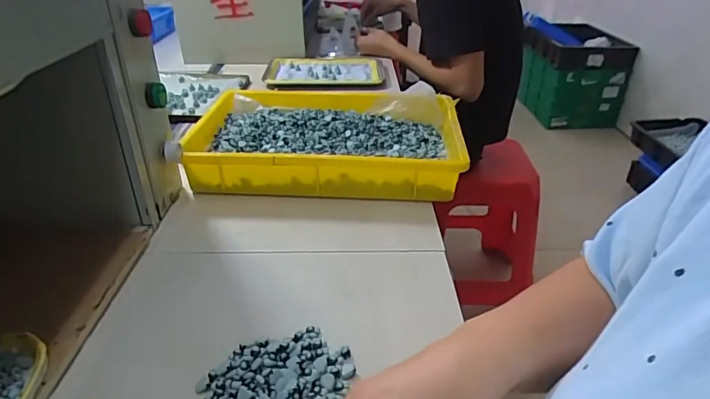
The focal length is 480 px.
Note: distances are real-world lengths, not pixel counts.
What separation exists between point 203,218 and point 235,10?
27.84 inches

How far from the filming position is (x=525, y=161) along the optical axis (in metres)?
1.309

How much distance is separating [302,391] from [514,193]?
105.8 cm

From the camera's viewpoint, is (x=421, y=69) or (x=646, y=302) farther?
(x=421, y=69)

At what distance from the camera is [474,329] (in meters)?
0.300

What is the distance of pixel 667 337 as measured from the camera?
217mm

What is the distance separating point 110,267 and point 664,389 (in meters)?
0.463

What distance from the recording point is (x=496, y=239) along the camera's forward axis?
168.5cm

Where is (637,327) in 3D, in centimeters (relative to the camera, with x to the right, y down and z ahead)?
(13.9, 6.3, 23.5)

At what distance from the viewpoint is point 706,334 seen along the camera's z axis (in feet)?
0.657

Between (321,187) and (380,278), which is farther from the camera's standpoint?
(321,187)

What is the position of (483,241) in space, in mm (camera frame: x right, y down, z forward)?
(470, 154, 1747)

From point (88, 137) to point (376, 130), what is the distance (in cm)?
40.6

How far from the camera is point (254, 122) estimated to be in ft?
2.451

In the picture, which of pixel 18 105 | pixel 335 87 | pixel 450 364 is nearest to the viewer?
pixel 450 364

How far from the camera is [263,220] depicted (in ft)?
1.906

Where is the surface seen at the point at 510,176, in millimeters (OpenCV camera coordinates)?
(410, -61, 1263)

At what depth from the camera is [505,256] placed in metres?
1.691

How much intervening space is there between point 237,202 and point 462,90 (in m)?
0.636

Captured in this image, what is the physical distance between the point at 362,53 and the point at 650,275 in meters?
1.089

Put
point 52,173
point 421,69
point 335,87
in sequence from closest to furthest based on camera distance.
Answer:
1. point 52,173
2. point 335,87
3. point 421,69

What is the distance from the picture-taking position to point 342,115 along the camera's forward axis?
30.39 inches

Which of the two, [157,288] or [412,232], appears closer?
[157,288]
